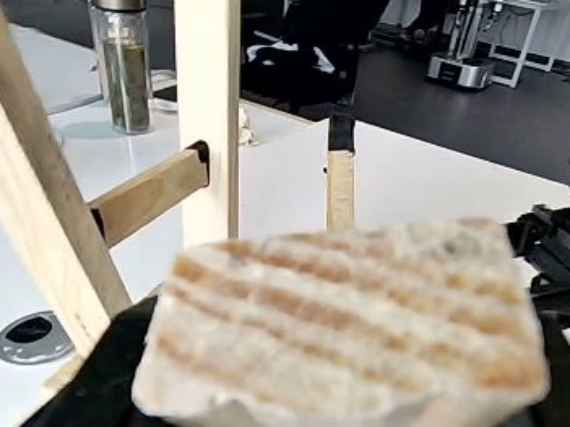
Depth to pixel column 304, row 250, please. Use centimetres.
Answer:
6.8 centimetres.
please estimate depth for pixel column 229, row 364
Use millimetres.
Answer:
60 millimetres.
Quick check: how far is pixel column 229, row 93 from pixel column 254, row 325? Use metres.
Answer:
0.244 metres.
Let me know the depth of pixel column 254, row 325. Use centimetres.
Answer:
6.3 centimetres.
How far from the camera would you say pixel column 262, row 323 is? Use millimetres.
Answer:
63 millimetres.
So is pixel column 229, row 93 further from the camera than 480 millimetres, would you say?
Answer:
No.
